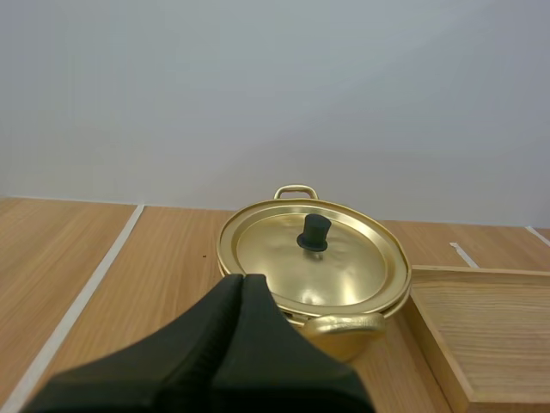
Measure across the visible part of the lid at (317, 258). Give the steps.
Real size ≈ 16.7 cm
Endpoints: (233, 216), (399, 300)
Apparent size = √((399 - 233)² + (300 - 216)²) = 186 px
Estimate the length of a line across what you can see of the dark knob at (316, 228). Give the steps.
Real size ≈ 3.2 cm
Endpoints: (309, 250), (321, 215)
Apparent size = √((321 - 309)² + (250 - 215)²) = 37 px
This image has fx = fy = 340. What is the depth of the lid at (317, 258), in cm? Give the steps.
Distance from the camera = focal length × real size / apparent size = 340 × 16.7 / 186 = 30.5 cm
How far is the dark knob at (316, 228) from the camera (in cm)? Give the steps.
Distance from the camera = focal length × real size / apparent size = 340 × 3.2 / 37 = 29.4 cm
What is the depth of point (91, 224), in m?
0.427
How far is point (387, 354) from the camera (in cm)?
29.1
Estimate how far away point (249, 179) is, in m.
0.479
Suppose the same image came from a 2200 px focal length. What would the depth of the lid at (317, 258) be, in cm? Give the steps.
Distance from the camera = focal length × real size / apparent size = 2200 × 16.7 / 186 = 197.5 cm
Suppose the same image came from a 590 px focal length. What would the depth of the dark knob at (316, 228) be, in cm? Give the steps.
Distance from the camera = focal length × real size / apparent size = 590 × 3.2 / 37 = 51.0 cm
